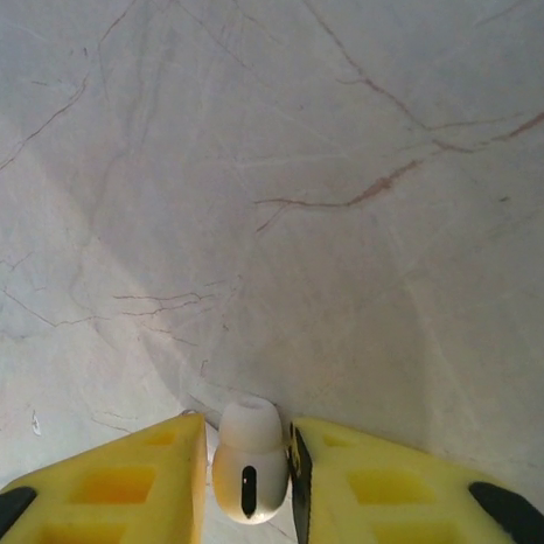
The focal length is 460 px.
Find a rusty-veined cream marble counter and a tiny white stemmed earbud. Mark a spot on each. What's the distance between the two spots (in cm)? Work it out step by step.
Rusty-veined cream marble counter: pixel (364, 252), depth: about 7.3 cm
Tiny white stemmed earbud: pixel (249, 462), depth: about 8.9 cm
Offset across the image: about 4.4 cm
Depth offset = 8.9 - 7.3 = 1.6 cm
Total distance = sqrt(offset across the image^2 + depth offset^2) = sqrt(4.4^2 + 1.6^2) = 4.7 cm
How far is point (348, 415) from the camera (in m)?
0.083
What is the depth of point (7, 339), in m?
0.167
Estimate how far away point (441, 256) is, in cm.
6.6
